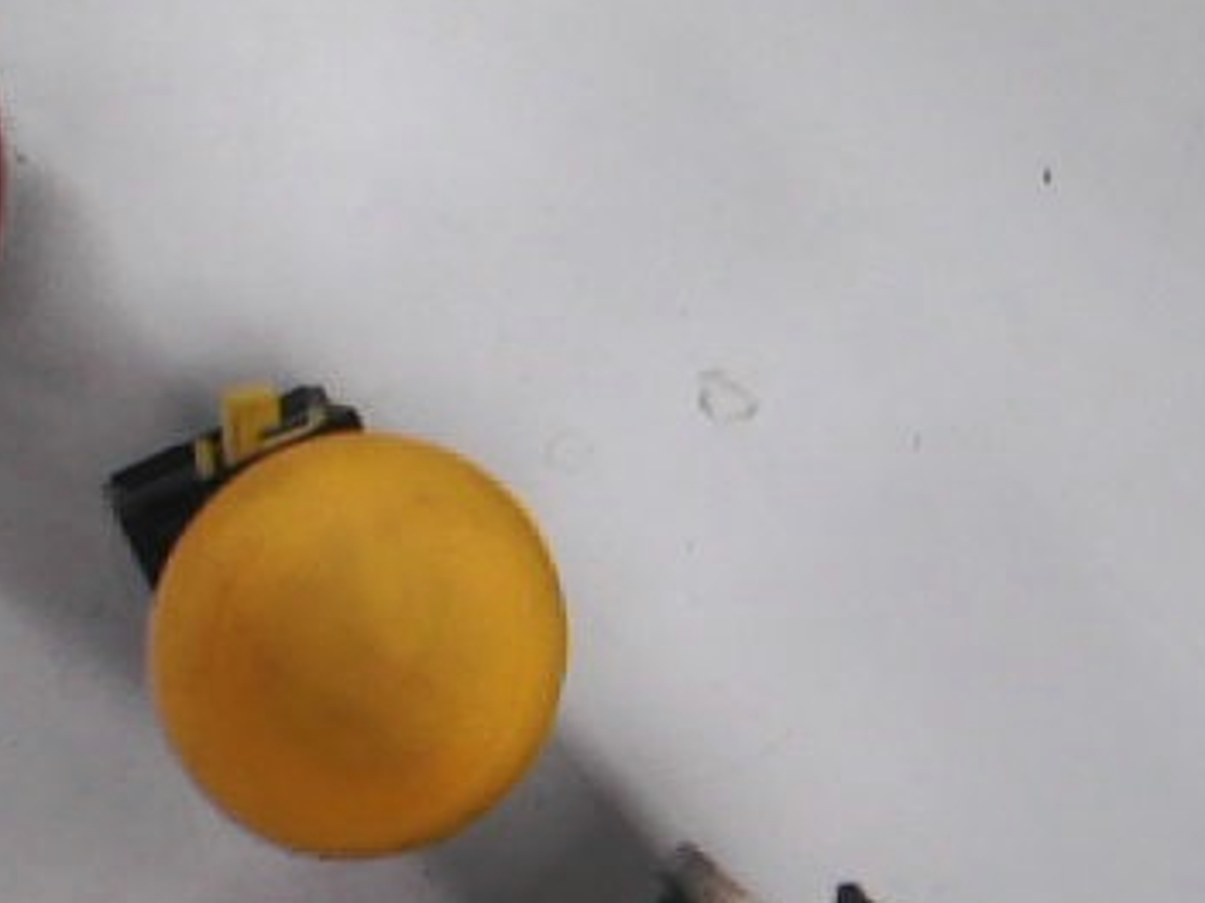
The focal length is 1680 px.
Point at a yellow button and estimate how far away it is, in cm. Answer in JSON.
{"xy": [358, 633], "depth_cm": 15.1}
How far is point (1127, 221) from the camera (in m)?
0.24
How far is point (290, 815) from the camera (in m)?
0.15
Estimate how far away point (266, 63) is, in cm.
21.2
